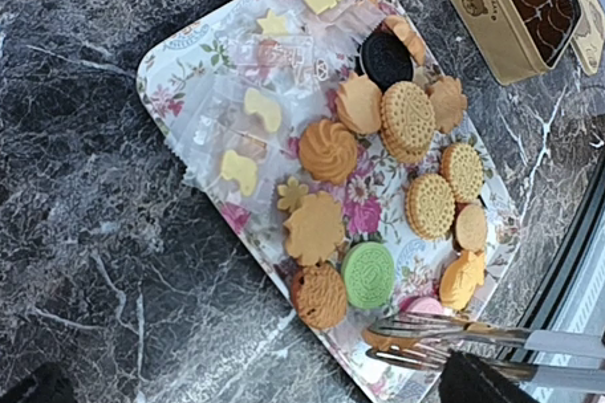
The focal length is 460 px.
Query: If the gripper moved sideways into the golden cookie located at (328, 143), which side of the gripper, right or left, would trail behind the contact, as the camera sees it?
Result: left
Query: Does the left half of the photo contain less or more of the floral tray located at (179, 64) than the right half?
Result: more
Query: Going by the picture, should the floral tray located at (179, 64) be shifted left or right to make it less off-centre?
Result: right
